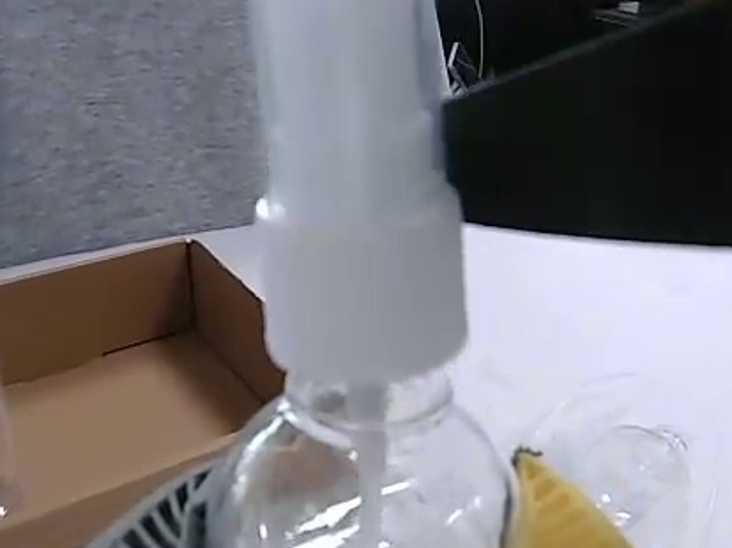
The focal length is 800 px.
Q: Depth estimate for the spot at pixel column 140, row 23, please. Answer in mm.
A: That's 434 millimeters.
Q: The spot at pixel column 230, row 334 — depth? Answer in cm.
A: 38.0 centimeters from the camera.
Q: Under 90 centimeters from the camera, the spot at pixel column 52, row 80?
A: yes
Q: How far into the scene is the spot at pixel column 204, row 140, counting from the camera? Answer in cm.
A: Close to 48.6 centimeters.
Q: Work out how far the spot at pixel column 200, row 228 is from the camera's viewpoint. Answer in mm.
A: It's roughly 515 millimeters from the lens.
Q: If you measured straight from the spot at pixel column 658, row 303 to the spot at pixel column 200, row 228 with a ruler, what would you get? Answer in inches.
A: It comes to 11.1 inches.
